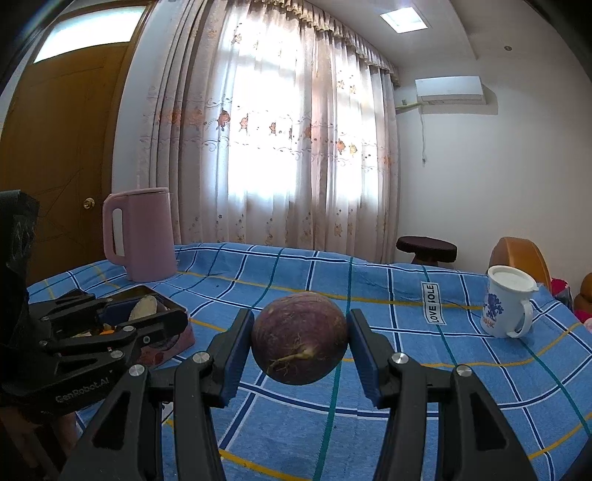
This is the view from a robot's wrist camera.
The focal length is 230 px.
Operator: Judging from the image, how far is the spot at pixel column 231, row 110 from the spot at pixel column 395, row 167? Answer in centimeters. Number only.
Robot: 180.6
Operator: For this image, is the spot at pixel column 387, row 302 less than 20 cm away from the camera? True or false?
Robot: false
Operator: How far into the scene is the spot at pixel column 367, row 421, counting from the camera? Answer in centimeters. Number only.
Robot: 15.7
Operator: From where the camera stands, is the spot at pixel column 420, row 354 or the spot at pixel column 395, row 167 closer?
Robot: spot at pixel column 420, row 354
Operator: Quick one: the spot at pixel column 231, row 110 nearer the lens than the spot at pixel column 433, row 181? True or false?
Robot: true
